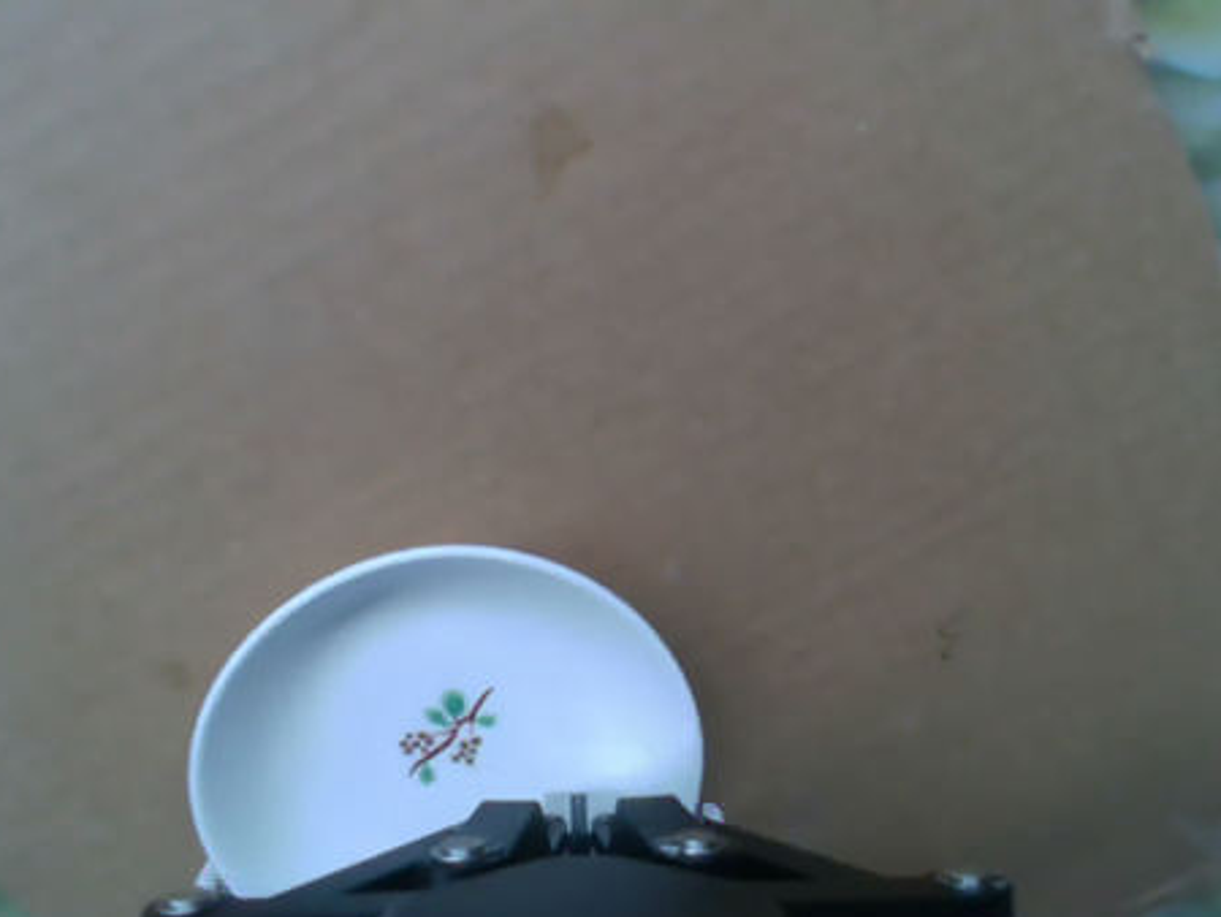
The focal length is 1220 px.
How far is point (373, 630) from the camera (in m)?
0.230
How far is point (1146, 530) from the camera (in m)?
0.268
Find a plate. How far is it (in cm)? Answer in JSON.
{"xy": [451, 682], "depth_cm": 23.6}
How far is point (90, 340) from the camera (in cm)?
22.6
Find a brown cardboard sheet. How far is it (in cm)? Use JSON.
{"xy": [698, 297], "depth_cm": 23.5}
